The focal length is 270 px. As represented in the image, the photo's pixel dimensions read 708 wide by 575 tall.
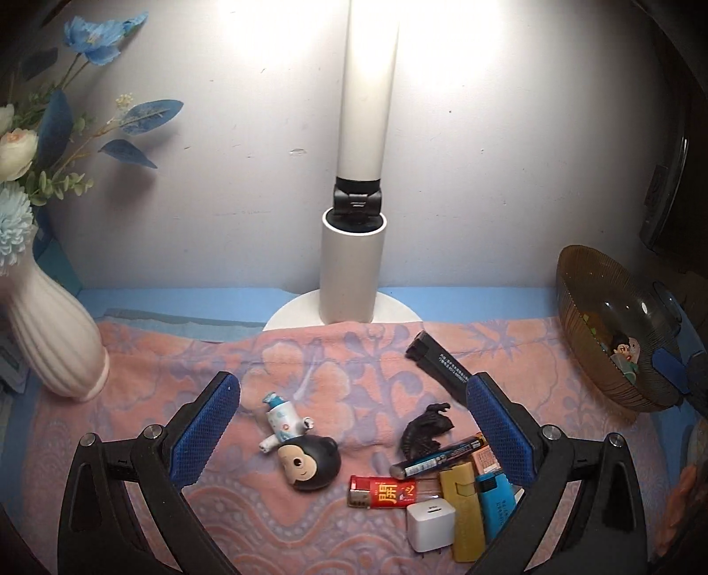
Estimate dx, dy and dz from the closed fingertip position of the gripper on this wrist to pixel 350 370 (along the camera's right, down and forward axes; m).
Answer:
(0.000, 0.015, 0.051)

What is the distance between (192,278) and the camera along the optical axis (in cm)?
27.6

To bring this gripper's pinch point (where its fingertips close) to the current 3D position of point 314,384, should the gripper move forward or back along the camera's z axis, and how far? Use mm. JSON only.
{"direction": "forward", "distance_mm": 42}

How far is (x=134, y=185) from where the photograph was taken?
193 millimetres

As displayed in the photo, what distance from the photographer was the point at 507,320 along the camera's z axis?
0.23 m

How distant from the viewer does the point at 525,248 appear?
0.981 ft

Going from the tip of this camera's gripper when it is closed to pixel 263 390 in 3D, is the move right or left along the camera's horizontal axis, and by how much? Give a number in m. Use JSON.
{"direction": "left", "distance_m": 0.056}

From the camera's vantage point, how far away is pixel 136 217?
0.714 feet

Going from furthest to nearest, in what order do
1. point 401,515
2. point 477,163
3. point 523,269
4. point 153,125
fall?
point 523,269
point 477,163
point 153,125
point 401,515

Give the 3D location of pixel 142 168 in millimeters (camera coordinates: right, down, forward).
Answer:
(-204, -127, 185)

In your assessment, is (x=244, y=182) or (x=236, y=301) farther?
(x=236, y=301)

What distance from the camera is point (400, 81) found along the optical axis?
0.17 m

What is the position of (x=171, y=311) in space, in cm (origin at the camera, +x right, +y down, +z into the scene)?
(-20.0, 1.6, 25.7)

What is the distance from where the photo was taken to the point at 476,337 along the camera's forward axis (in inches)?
8.58

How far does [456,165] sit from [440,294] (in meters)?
0.14

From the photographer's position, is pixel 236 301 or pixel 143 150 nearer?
pixel 143 150

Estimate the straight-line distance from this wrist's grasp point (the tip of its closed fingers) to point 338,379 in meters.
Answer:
0.05

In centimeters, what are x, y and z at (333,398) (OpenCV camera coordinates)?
(-1.1, 6.6, 16.9)

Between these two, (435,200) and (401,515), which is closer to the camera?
(401,515)

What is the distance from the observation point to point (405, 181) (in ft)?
0.77

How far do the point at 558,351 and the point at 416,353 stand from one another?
16.3 centimetres

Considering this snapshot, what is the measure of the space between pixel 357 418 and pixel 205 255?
0.739ft

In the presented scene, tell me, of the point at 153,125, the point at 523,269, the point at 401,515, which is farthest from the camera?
the point at 523,269

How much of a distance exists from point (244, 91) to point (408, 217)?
7.76 inches

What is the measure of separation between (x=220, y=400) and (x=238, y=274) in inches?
8.52

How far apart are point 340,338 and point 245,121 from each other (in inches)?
7.67

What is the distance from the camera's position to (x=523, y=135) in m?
0.20
